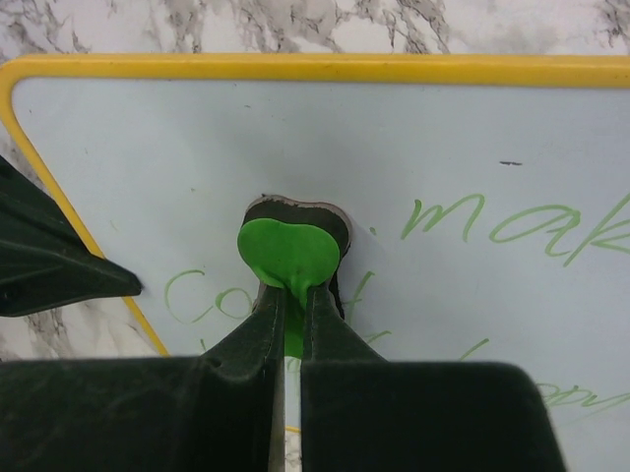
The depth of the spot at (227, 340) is 89 millimeters.
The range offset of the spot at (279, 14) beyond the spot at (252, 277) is 164 millimeters.
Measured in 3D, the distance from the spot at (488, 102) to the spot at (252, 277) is 118 millimeters.
